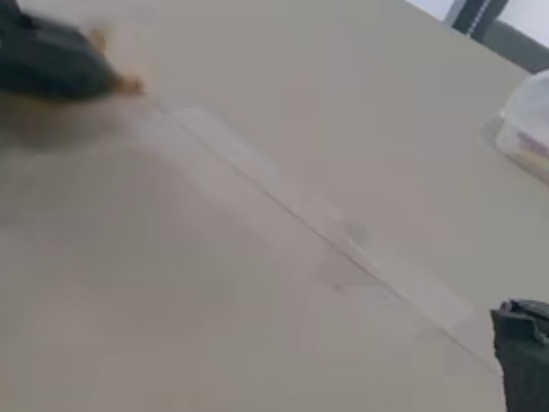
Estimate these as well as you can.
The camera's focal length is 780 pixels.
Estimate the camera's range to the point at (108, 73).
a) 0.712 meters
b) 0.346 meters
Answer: b
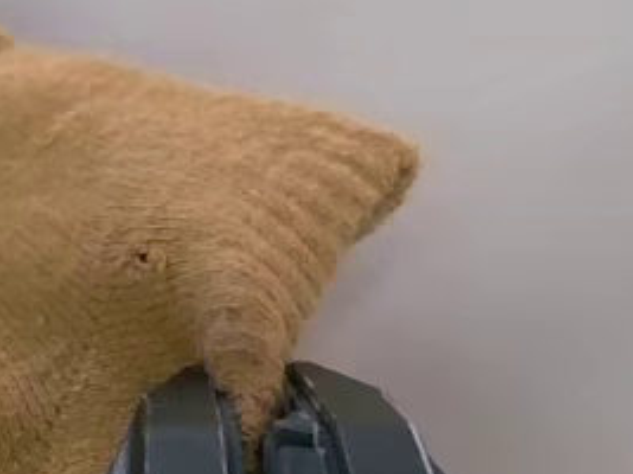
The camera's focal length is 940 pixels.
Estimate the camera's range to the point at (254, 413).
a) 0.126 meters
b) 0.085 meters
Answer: b
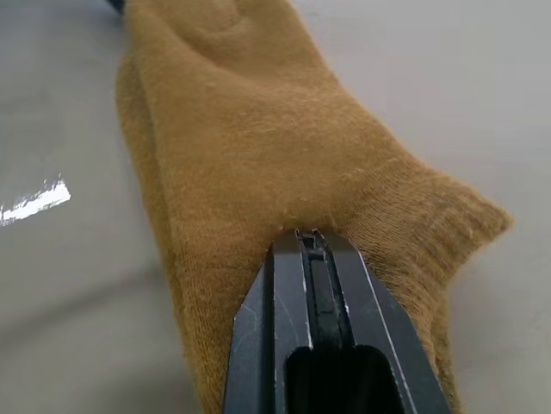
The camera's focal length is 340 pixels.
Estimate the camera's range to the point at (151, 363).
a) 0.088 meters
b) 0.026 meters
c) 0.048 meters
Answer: a
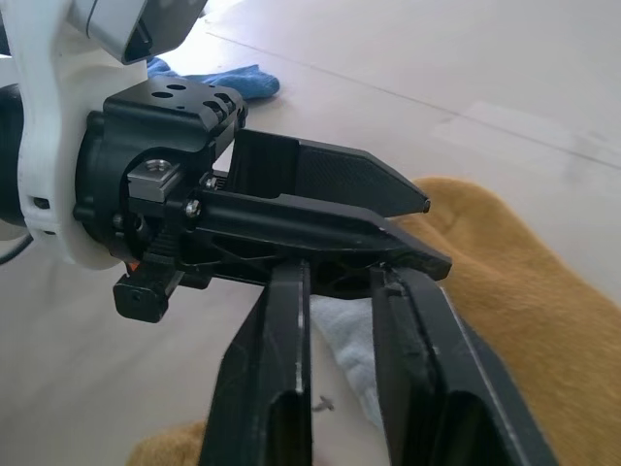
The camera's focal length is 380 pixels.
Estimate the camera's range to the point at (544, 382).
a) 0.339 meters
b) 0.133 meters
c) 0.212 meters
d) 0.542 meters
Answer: b
